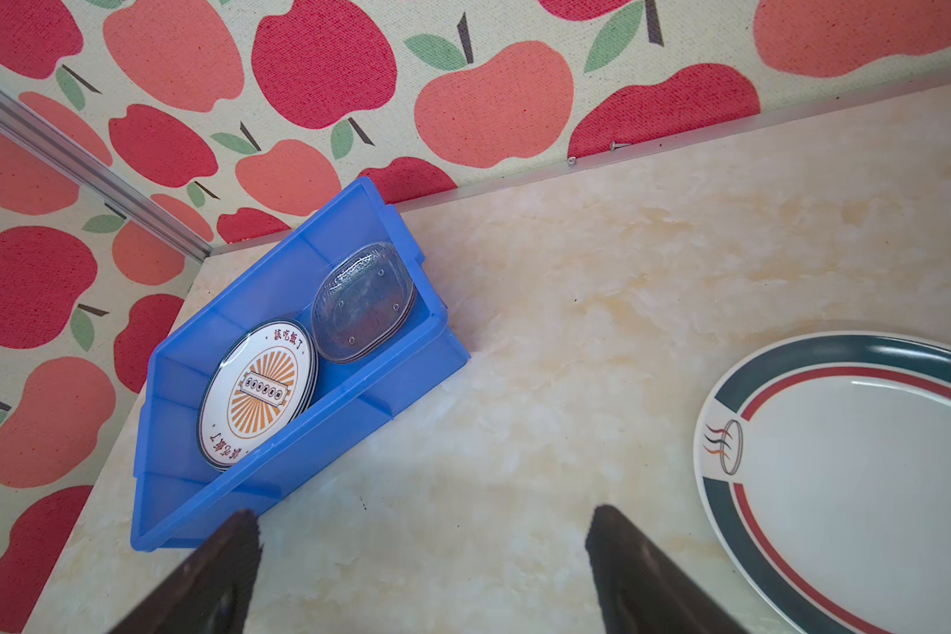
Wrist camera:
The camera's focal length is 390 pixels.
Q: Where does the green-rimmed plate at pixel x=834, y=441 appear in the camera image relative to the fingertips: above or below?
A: above
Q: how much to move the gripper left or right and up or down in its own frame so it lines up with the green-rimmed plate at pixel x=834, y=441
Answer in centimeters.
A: right by 26.2 centimeters, down by 9.5 centimeters
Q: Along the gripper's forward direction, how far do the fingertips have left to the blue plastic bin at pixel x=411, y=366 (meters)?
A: around 0.235 meters
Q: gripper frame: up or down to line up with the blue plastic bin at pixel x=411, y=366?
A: down
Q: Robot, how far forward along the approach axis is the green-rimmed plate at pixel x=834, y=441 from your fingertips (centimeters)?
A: around 11.9 centimeters
